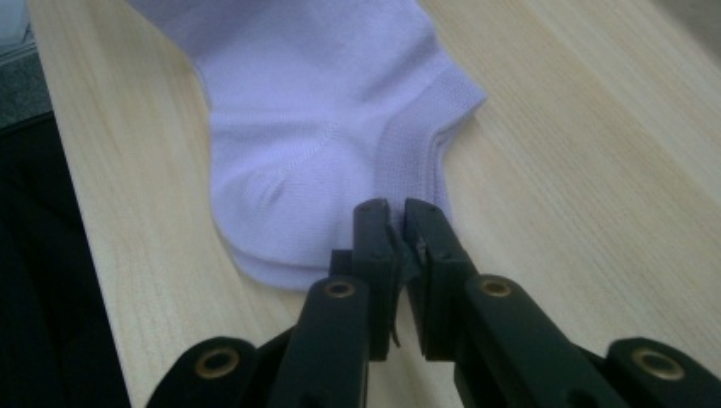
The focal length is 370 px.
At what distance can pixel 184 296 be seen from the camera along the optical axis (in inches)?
4.52

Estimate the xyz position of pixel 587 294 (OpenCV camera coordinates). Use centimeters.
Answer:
(7.1, 2.8, 11.4)

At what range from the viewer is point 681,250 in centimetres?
11.9

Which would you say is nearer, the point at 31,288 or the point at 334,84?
the point at 334,84

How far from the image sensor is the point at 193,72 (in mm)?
147

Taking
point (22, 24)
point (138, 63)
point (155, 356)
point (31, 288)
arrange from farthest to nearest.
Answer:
point (22, 24), point (31, 288), point (138, 63), point (155, 356)

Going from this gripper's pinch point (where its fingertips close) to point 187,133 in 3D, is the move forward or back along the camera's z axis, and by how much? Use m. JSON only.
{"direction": "forward", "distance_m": 0.024}

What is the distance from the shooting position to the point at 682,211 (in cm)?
12.4

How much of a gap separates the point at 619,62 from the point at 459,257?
13.3 centimetres

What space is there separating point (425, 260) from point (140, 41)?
0.153 m

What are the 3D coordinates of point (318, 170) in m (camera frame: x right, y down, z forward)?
(-0.012, -0.009, 0.107)

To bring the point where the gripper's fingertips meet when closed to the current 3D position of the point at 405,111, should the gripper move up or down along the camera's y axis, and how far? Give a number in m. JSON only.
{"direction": "up", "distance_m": 0.036}

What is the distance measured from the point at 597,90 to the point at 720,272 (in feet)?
0.242

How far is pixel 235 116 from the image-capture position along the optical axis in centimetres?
11.7

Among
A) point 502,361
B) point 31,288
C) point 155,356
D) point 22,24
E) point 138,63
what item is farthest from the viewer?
point 22,24

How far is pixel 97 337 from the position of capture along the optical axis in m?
0.202

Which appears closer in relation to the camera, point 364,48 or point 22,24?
point 364,48

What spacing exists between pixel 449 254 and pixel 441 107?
6.0cm

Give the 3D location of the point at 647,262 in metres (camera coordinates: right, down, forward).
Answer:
(0.092, 0.019, 0.118)

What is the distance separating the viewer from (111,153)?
133mm

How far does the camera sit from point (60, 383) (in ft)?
0.615

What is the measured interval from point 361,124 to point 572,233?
78 mm

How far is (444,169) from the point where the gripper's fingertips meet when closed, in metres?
0.033

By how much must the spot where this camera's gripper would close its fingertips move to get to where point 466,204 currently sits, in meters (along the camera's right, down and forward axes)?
(0.027, -0.006, 0.013)

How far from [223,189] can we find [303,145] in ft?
0.097

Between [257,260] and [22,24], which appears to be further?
[22,24]

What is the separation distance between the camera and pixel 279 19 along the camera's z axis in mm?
119
